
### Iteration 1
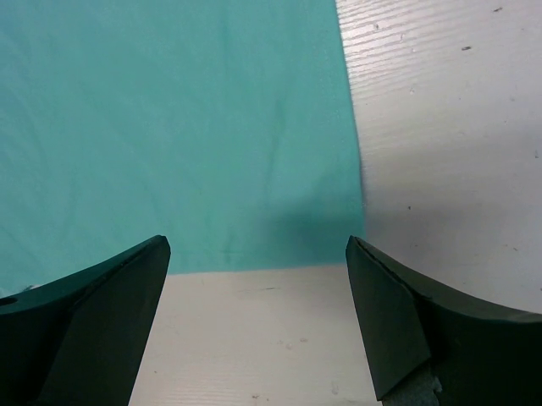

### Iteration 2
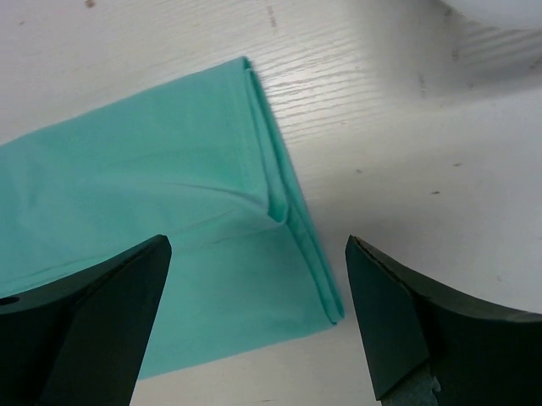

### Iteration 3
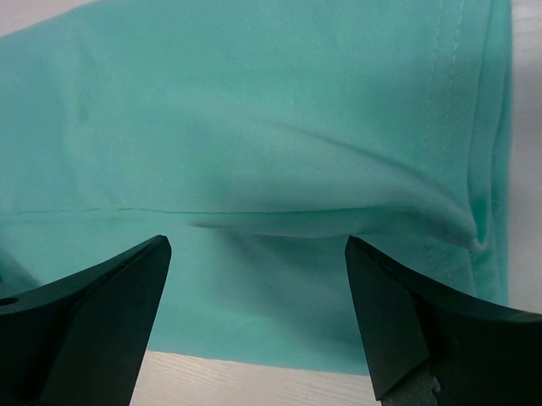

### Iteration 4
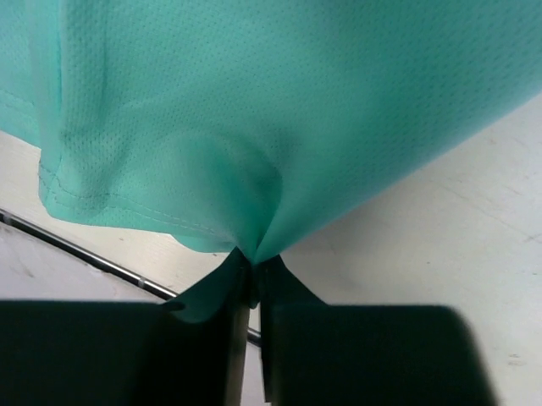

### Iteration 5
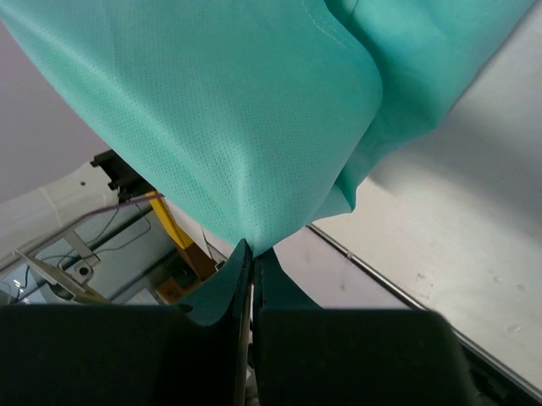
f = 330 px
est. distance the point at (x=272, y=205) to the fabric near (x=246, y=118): 40 mm
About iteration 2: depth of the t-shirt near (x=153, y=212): 250 mm
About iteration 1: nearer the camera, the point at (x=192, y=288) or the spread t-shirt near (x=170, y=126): the spread t-shirt near (x=170, y=126)
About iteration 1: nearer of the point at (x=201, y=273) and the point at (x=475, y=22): the point at (x=475, y=22)
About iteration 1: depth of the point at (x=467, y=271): 220 mm
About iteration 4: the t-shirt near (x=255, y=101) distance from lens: 99 mm
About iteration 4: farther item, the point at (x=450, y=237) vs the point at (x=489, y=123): the point at (x=450, y=237)
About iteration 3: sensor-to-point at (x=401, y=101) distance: 129 mm
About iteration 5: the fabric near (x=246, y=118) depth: 140 mm
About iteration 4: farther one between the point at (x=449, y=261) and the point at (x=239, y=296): the point at (x=449, y=261)
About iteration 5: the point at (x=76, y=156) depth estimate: 790 mm
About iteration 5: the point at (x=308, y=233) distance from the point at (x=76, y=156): 651 mm
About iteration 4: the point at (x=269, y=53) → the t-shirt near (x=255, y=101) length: 15 mm
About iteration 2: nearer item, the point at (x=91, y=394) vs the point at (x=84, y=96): the point at (x=91, y=394)
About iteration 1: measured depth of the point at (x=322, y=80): 212 mm
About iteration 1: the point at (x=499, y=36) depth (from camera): 179 mm
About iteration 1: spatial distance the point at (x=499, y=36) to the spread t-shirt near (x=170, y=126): 216 mm
